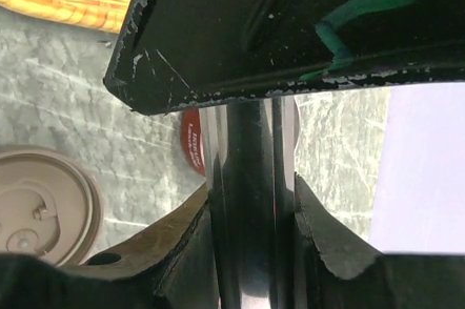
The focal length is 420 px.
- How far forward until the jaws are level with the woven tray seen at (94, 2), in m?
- 0.176 m
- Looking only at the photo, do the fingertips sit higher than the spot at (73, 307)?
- yes
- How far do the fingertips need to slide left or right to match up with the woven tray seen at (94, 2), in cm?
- left: 12.3 cm
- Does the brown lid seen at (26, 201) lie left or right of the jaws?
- left
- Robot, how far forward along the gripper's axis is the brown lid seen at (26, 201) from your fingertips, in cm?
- 7.2 cm
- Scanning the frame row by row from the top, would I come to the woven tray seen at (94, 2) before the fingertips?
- yes
